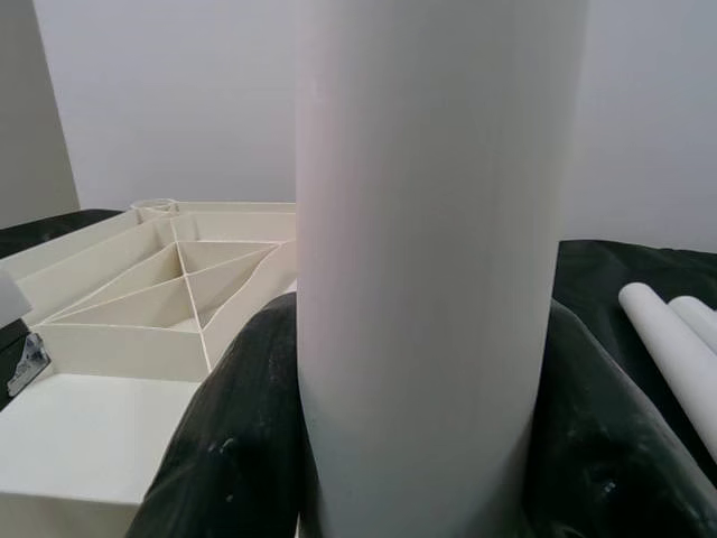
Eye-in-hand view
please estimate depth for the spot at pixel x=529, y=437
It's roughly 6.2 centimetres from the lens.

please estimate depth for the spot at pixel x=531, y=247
It's roughly 5.5 centimetres from the lens.

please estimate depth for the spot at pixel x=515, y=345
It's roughly 5.6 centimetres from the lens.

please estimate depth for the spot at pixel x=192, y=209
It's roughly 55.2 centimetres from the lens.

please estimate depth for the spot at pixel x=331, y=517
It's roughly 6.2 centimetres from the lens.

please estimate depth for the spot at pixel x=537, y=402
It's roughly 6.2 centimetres from the lens.

